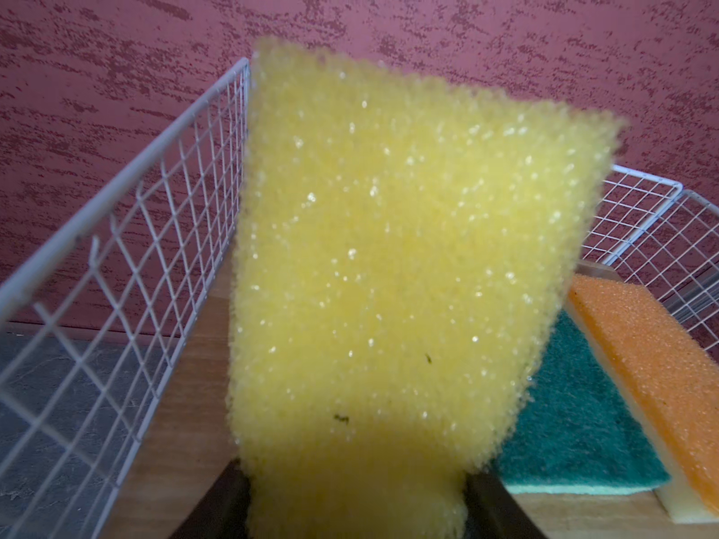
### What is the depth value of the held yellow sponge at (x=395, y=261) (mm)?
Approximately 57 millimetres

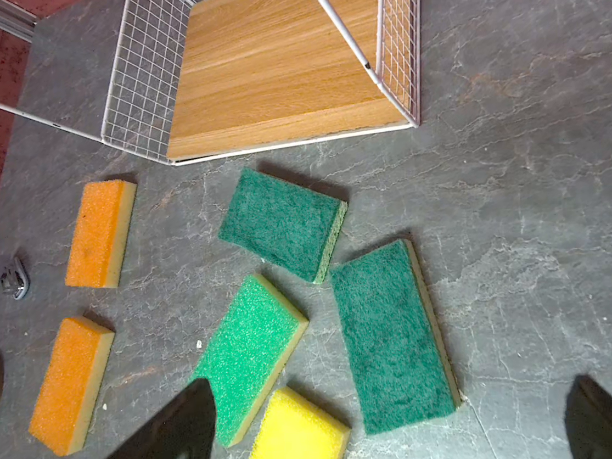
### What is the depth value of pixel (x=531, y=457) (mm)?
Approximately 225 millimetres

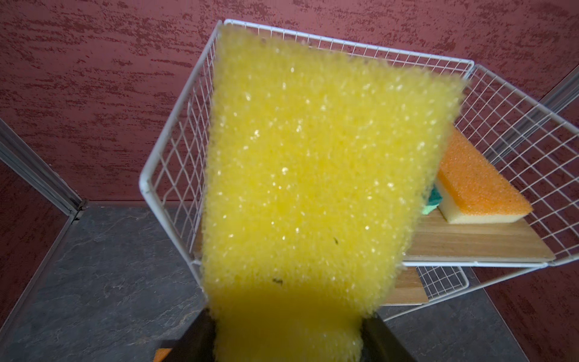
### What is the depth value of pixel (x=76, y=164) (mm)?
Approximately 496 millimetres

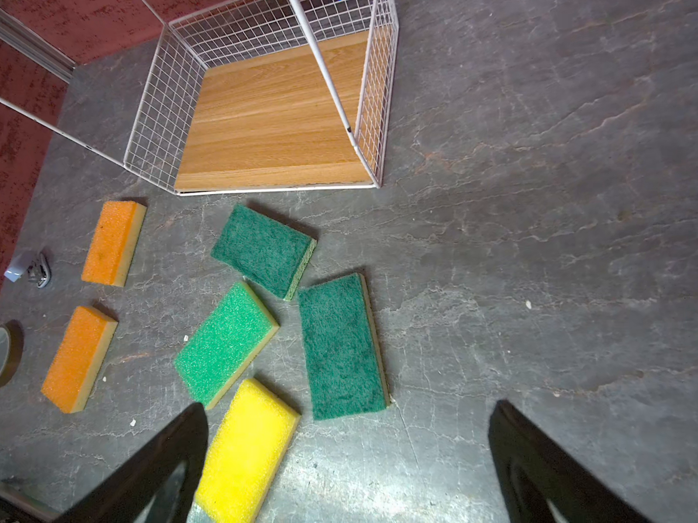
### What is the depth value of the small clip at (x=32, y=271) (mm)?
Approximately 474 millimetres

